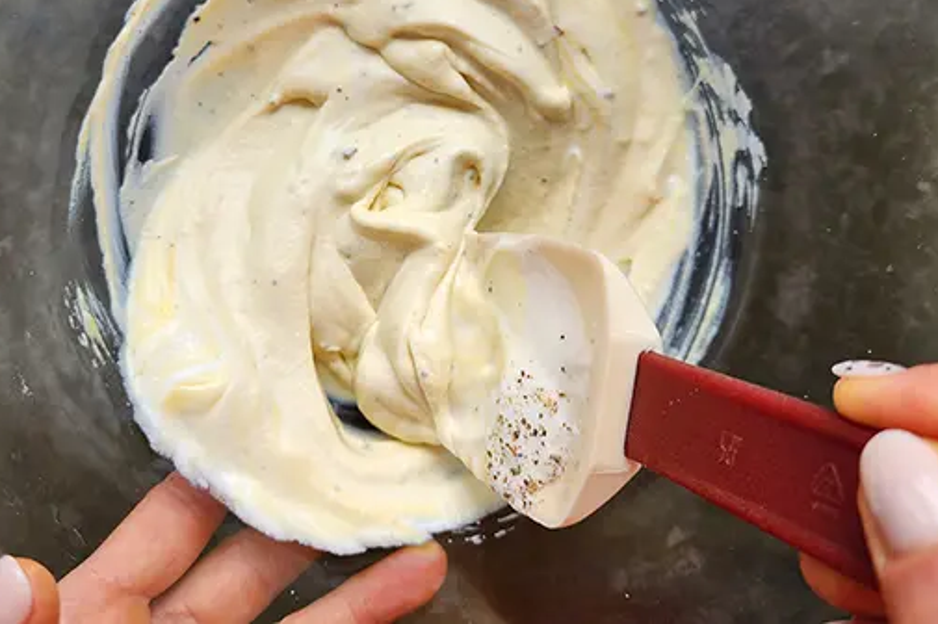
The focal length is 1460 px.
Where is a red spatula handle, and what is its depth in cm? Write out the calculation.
Pixel: (755, 457)
Edges: (636, 381), (870, 558)
Size in pixels = √((870 − 636)² + (558 − 381)²) = 293 px
True size ≈ 6.2 cm
Depth = focal length × true size / size in pixels = 1460 × 6.2 / 293 = 30.9 cm
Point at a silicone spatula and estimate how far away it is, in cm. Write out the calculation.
Pixel: (652, 413)
Edges: (470, 253), (864, 543)
Size in pixels = √((864 − 470)² + (543 − 253)²) = 489 px
True size ≈ 11.9 cm
Depth = focal length × true size / size in pixels = 1460 × 11.9 / 489 = 35.5 cm
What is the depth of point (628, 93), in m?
0.47
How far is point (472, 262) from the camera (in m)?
0.43
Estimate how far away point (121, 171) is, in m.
0.47
